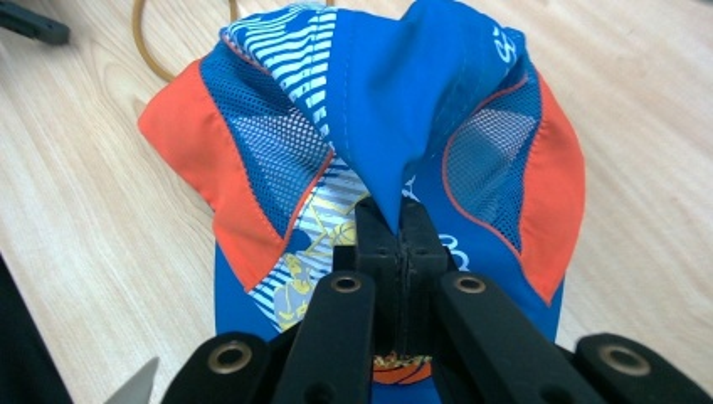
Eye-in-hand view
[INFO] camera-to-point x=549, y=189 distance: 13.7 cm.
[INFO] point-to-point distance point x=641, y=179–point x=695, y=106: 6.5 cm.
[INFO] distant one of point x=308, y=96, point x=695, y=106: Point x=695, y=106.
